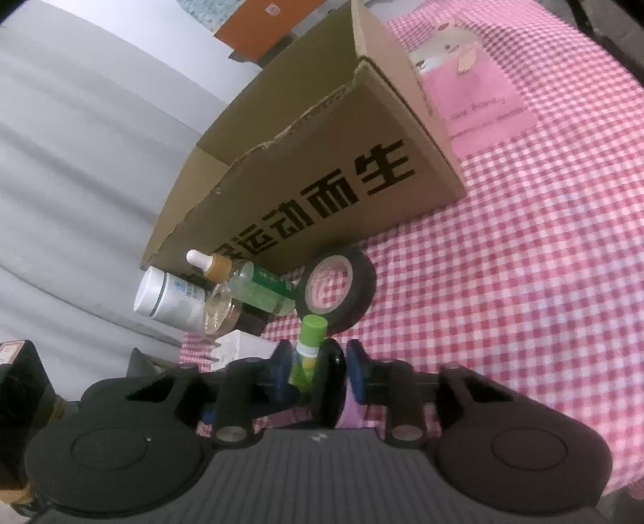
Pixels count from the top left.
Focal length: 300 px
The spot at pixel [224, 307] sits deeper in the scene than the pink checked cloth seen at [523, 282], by 12.8 cm.
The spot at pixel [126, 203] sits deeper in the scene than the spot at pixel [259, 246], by 85.9 cm.
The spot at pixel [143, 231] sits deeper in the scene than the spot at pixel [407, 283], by 97.5 cm.
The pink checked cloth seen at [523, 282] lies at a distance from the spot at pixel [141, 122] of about 161.7 cm.
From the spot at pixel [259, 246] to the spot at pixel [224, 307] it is 6.5 cm.
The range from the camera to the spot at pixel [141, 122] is 115.8 cm.
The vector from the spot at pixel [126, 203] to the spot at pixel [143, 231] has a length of 15.5 cm.
